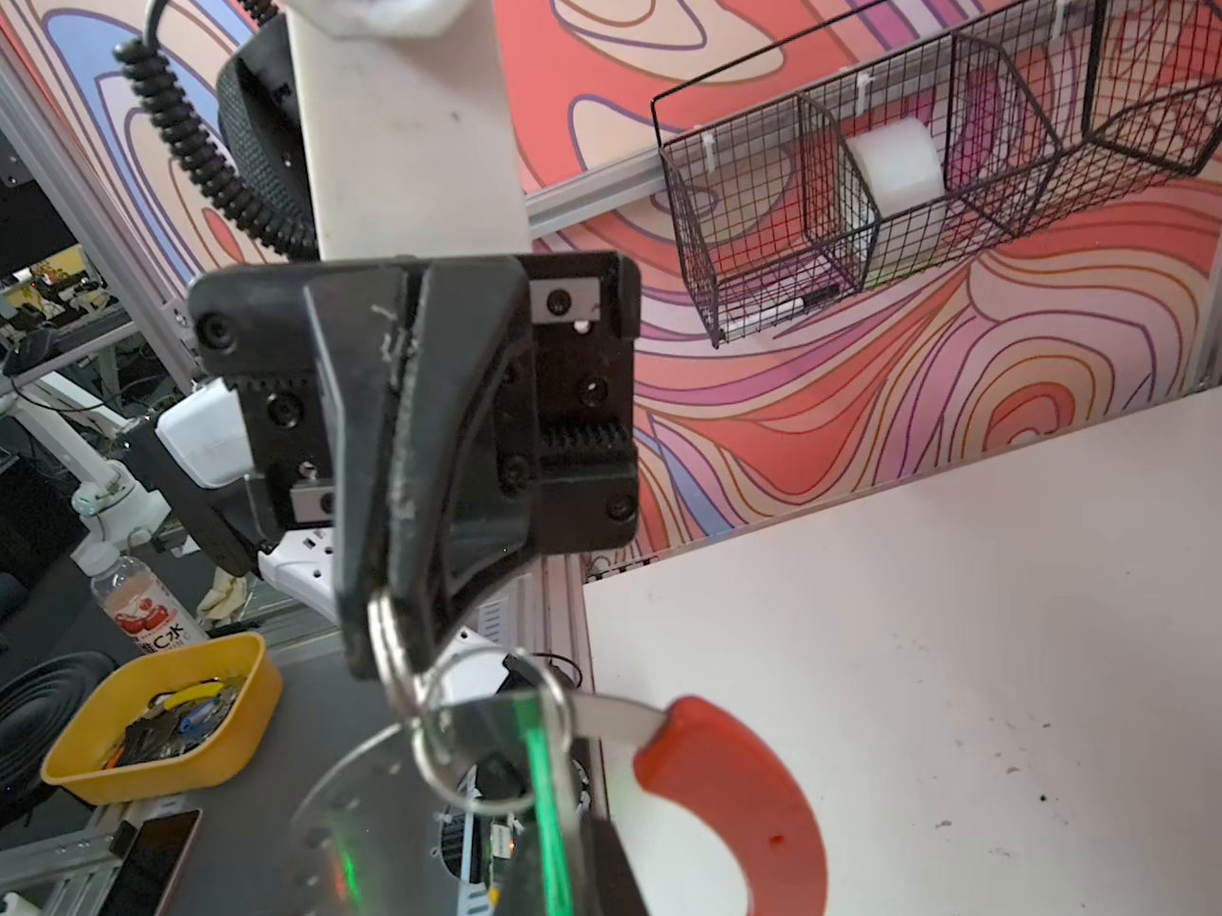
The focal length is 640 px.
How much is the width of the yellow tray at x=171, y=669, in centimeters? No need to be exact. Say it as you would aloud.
Twenty-six centimetres
